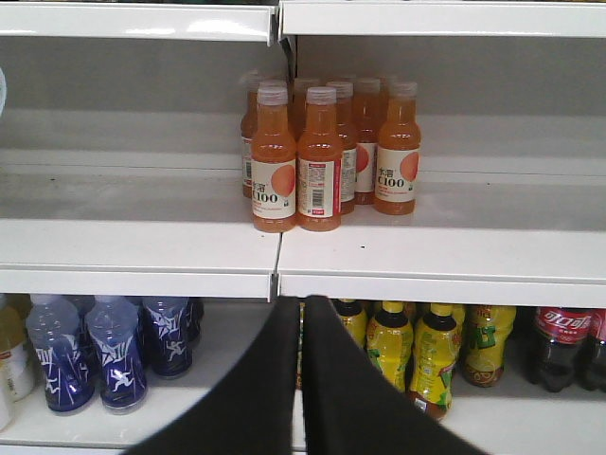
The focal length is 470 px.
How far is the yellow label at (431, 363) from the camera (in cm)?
67.3
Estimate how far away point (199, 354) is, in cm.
86.2
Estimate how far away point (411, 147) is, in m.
0.683
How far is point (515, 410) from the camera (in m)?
0.747
